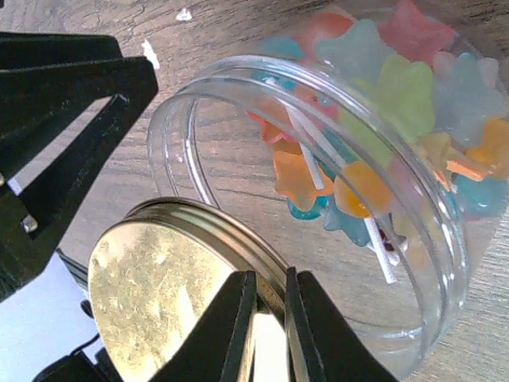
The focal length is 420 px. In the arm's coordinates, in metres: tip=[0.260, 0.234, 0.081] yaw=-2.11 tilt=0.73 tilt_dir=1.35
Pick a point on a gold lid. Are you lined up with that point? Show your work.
Gold lid: at (161, 264)
Going straight down, the gripper lands at: (270, 295)
Gap right in the picture ≈ -0.030 m
Gap up in the picture ≈ -0.006 m, ignoring height (the point only appears above the landing spot because of the viewpoint)
Picture right, in the arm's axes = (cos(yaw), sin(yaw)) = (cos(-2.11), sin(-2.11)) = (-0.513, -0.858)
Picture up, in the arm's axes = (-sin(yaw), cos(yaw)) = (0.858, -0.513)
Move = gap right * picture right + gap up * picture up = -0.030 * (-0.513, -0.858) + (-0.006) * (0.858, -0.513) = (0.010, 0.029) m
Target = tip + move = (0.260, 0.234) + (0.010, 0.029) = (0.270, 0.263) m
Length of the move = sqrt(0.010^2 + 0.029^2) = 0.031 m
Lined up (within 0.02 m)? 0.031 >= 0.02, so no
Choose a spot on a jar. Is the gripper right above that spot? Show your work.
Jar: at (362, 137)
Going straight down, the gripper lands at: (270, 295)
Gap right in the picture ≈ 0.005 m
Gap up in the picture ≈ 0.032 m
Picture right, in the arm's axes = (cos(yaw), sin(yaw)) = (cos(-2.11), sin(-2.11)) = (-0.513, -0.858)
Picture up, in the arm's axes = (-sin(yaw), cos(yaw)) = (0.858, -0.513)
Move = gap right * picture right + gap up * picture up = 0.005 * (-0.513, -0.858) + 0.032 * (0.858, -0.513) = (0.025, -0.021) m
Target = tip + move = (0.260, 0.234) + (0.025, -0.021) = (0.285, 0.213) m
Length of the move = sqrt(0.025^2 + (-0.021)^2) = 0.033 m
Lined up (within 0.02 m)? 0.033 >= 0.02, so no
